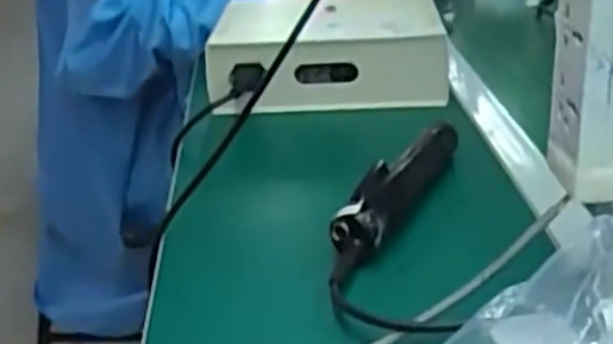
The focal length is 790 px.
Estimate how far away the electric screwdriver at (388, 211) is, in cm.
64.1
